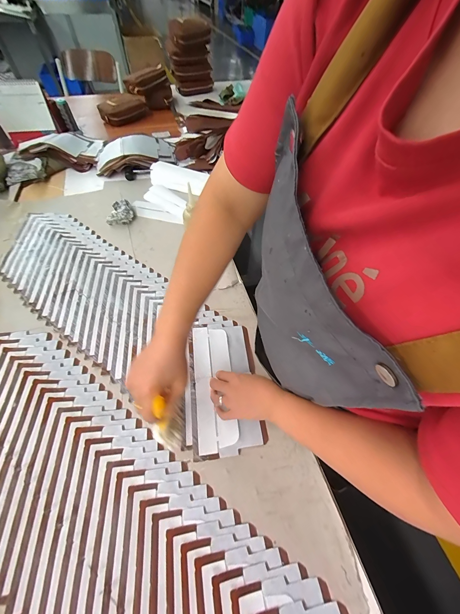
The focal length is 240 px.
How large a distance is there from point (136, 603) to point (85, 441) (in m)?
0.21

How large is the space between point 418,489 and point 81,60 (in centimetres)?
243.2

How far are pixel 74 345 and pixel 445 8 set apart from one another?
61.4 centimetres

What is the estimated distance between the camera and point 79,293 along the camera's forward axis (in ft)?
1.83

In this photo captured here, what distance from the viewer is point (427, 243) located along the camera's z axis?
0.384ft

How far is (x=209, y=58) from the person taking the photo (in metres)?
1.23

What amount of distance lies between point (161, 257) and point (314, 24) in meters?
0.56

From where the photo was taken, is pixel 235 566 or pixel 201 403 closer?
pixel 235 566

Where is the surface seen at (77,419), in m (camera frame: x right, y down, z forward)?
(-0.262, 0.194, 0.412)

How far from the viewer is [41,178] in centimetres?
82.3

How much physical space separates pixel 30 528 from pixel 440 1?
24.76 inches

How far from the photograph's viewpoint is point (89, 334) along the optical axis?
0.51 metres

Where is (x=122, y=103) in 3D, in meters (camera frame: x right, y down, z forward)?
(-0.485, -0.917, 1.084)

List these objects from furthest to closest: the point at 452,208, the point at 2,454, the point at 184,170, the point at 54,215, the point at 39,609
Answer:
the point at 184,170 → the point at 54,215 → the point at 2,454 → the point at 39,609 → the point at 452,208

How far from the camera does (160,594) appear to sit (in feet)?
0.98

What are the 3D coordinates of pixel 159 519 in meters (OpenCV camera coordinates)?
(-0.100, 0.301, 0.340)

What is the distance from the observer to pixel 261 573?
1.038 feet

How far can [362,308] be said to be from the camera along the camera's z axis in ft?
0.47

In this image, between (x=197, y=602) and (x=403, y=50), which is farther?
(x=197, y=602)

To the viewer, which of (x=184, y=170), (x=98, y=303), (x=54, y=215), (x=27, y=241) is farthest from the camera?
(x=184, y=170)

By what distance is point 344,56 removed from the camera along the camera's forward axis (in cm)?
14.0

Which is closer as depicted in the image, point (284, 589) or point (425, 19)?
point (425, 19)

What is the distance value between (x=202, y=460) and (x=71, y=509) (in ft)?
0.64
